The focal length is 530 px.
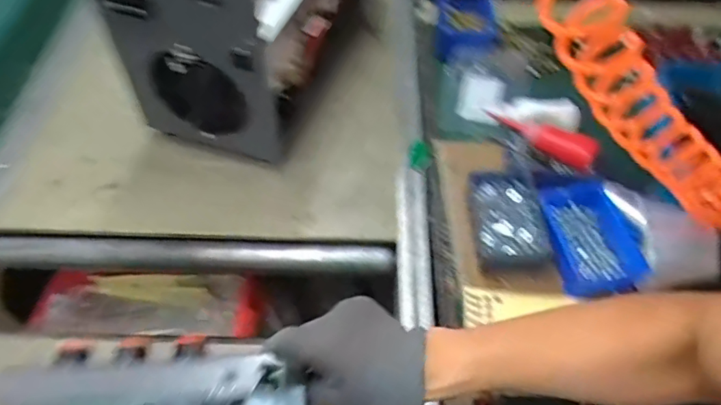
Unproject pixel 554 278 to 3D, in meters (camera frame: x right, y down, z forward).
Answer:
(0.255, 0.100, 0.700)

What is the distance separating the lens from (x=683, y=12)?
1.15m

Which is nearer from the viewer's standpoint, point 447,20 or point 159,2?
point 159,2

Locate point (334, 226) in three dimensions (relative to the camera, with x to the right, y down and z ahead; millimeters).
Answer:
(-40, 35, 797)

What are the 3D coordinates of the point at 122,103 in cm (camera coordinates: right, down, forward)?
(-36.8, -15.3, 82.1)

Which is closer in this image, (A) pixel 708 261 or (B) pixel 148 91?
(A) pixel 708 261

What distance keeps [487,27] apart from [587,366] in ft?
2.67

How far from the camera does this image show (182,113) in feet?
2.59

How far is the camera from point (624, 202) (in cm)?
73.1

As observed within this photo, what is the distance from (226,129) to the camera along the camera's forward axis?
2.546 feet

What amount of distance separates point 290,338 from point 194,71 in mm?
452

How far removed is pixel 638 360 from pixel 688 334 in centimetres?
3.6

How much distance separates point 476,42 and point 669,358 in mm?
704

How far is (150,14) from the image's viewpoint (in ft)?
2.10

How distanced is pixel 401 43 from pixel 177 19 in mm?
499

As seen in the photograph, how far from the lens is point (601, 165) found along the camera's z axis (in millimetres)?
763

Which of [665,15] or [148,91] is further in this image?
[665,15]

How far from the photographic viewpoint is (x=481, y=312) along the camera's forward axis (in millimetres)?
677

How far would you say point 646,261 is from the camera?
0.69 m

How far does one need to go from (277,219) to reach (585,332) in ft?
1.61

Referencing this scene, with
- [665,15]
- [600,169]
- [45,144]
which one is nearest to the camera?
[600,169]

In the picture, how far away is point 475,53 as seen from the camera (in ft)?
3.11

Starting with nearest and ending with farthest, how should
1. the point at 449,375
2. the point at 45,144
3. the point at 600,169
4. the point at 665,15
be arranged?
the point at 449,375
the point at 600,169
the point at 45,144
the point at 665,15
